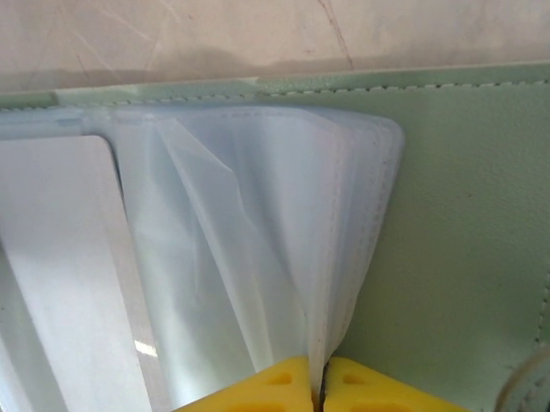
Prompt: The green cover located at (465, 288) — depth?
Response: 8.1 centimetres

Prompt: The green cover located at (465, 288) right of the gripper? (Y/N)
Response: Y

Prompt: How far should the fingers shift up or down, in the wrist frame, to be in line with the green cover located at (465, 288)?
Response: 2.6 centimetres up

